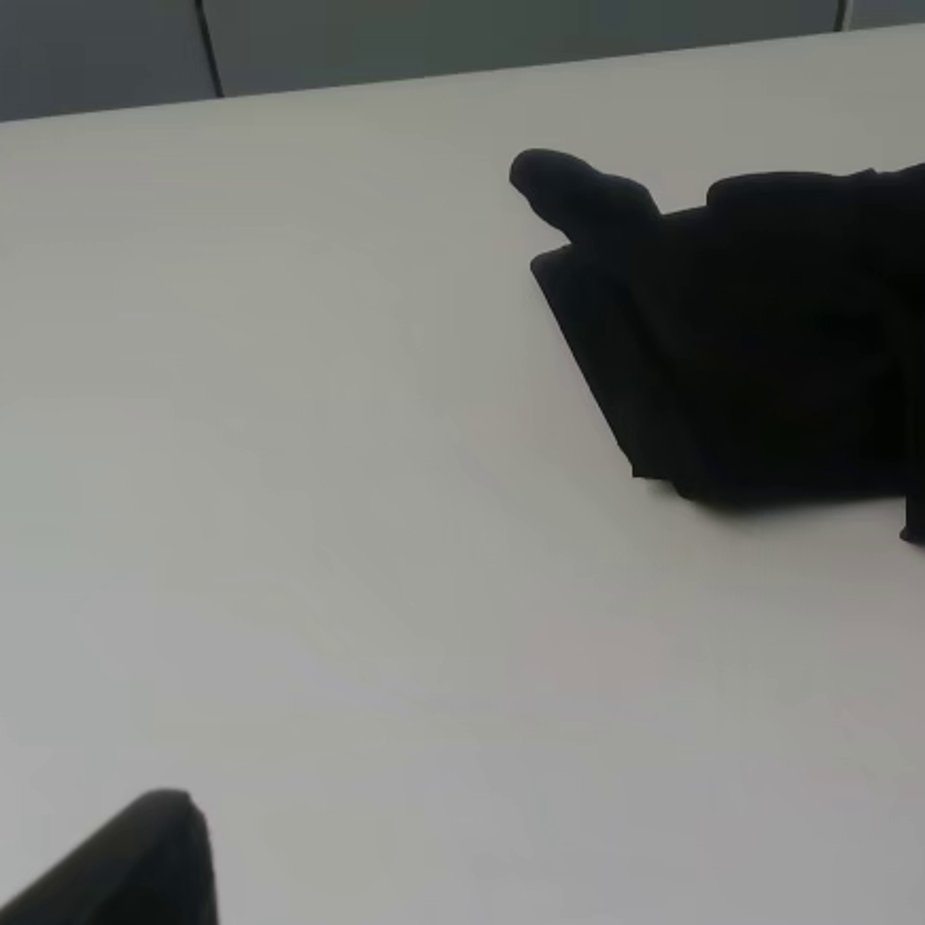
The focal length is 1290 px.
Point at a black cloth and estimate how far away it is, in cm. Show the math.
Pixel: (868, 334)
Opposite edges: (865, 492), (870, 172)
Apparent size = √((870 - 865)² + (492 - 172)²) = 320 px
Actual size ≈ 13.2 cm
Distance = focal length · actual size / apparent size = 1290 · 13.2 / 320 = 53.2 cm
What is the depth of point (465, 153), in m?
0.65
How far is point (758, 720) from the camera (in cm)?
43.7
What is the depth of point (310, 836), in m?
0.41
